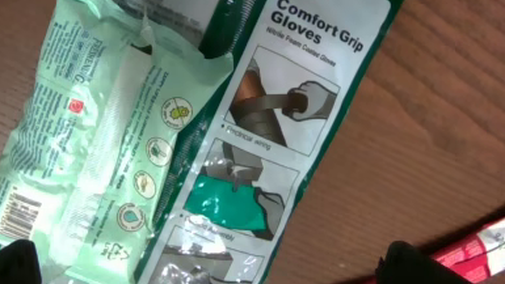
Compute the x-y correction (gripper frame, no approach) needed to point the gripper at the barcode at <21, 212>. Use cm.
Left by 7.9 cm, down by 4.6 cm.
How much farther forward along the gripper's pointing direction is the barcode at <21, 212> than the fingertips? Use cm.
Around 7.4 cm.
